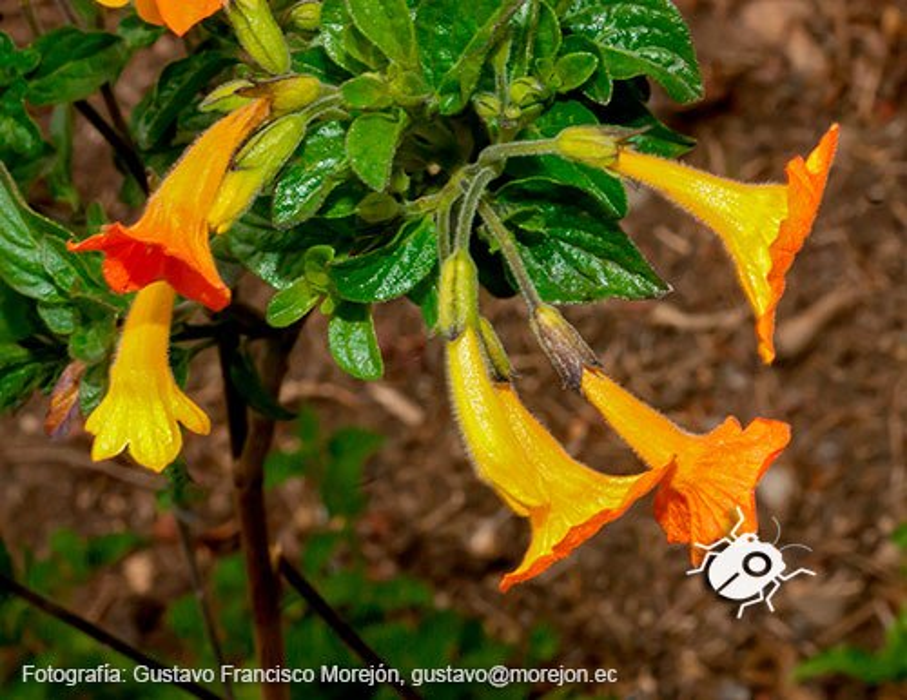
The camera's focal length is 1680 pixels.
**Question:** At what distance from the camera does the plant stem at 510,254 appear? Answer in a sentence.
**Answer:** Its depth is about 21.5 centimeters.

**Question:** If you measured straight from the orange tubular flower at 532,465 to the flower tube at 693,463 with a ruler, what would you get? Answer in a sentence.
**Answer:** That's roughly 2.2 centimeters.

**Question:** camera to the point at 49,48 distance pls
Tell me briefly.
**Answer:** About 24.5 centimeters from the camera.

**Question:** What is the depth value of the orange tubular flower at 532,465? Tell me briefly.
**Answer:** Somewhere near 22.1 centimeters.

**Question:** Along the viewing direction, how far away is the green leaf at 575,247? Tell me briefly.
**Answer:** About 22.7 centimeters from the camera.

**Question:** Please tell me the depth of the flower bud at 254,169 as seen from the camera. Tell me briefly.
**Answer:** Roughly 20.8 centimeters from the viewpoint.

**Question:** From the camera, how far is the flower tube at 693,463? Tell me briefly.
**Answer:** 22.4 centimeters, roughly.

